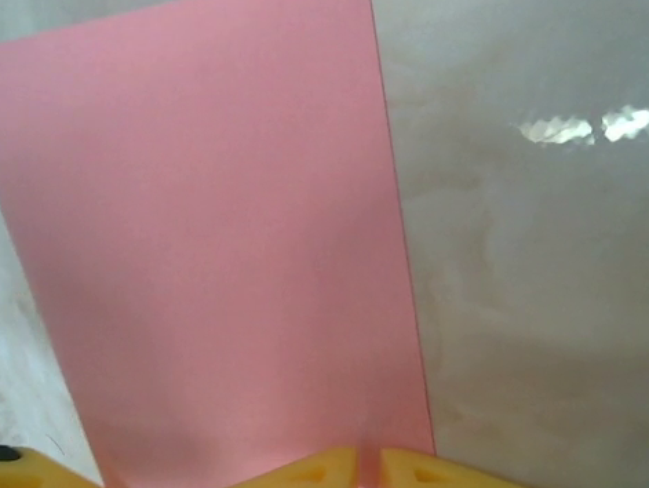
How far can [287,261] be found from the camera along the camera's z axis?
0.090 meters

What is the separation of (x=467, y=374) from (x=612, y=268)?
2.5 cm

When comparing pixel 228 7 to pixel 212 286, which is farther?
pixel 212 286

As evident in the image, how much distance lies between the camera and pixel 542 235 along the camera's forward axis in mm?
60

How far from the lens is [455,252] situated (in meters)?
0.069

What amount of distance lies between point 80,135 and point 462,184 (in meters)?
0.090

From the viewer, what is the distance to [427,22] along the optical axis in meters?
0.063

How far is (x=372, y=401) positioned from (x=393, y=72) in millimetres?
50

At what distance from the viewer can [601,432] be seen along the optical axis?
6.1 centimetres

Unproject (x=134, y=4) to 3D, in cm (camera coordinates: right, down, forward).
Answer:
(-3.3, -4.1, 9.8)

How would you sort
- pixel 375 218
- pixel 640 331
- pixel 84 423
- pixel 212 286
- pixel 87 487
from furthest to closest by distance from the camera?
pixel 84 423 > pixel 87 487 > pixel 212 286 > pixel 375 218 > pixel 640 331

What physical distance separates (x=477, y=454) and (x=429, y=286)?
0.026 metres

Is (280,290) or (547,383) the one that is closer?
(547,383)

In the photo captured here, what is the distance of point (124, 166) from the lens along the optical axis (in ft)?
0.373

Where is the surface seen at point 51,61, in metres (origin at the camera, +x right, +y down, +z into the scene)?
(-0.057, -0.038, 0.120)

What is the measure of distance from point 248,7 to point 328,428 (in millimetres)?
69

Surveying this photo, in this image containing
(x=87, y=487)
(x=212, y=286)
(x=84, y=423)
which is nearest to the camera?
(x=212, y=286)

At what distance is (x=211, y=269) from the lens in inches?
4.12

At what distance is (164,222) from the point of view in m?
0.111

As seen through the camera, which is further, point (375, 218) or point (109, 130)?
point (109, 130)

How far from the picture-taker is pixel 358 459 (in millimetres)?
92

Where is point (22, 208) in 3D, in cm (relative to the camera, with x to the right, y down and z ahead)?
(-8.1, -0.9, 15.2)

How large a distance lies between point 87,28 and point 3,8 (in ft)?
0.127
